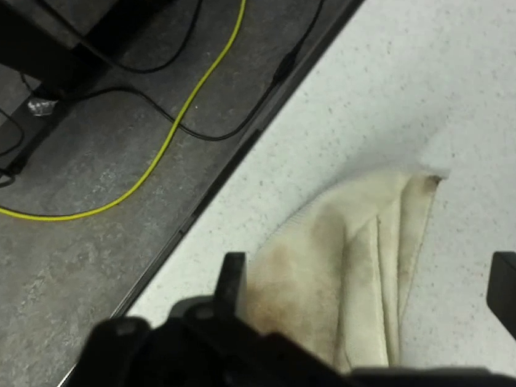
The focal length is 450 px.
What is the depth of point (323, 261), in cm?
30.6
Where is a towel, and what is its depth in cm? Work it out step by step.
Position in the image: (329, 274)
Opposite edges: (262, 246), (411, 279)
Span in pixels = sqrt((411 - 262)^2 + (279 - 246)^2) = 153 px
True span: about 10.9 cm
Distance from the camera = focal length * true span / span in pixels = 450 * 10.9 / 153 = 32.1 cm
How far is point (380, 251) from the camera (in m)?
0.313
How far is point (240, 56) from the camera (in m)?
1.138
